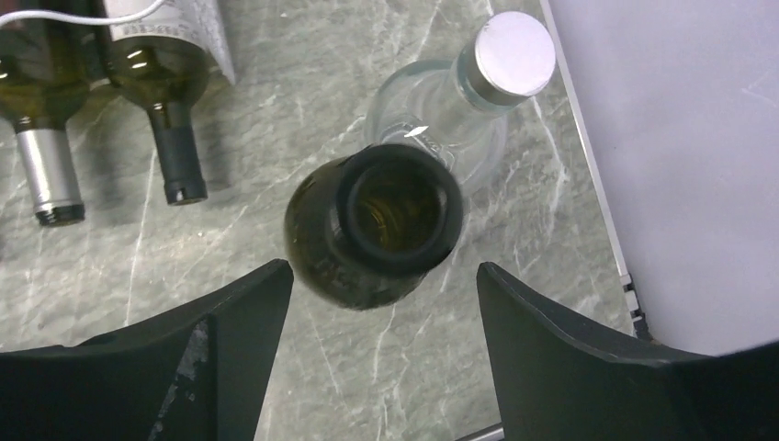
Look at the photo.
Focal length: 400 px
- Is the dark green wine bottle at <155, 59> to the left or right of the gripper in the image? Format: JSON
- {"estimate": "left"}
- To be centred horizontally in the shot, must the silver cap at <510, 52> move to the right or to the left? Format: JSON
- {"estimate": "left"}
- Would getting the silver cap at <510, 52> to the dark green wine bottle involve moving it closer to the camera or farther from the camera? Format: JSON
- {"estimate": "farther"}
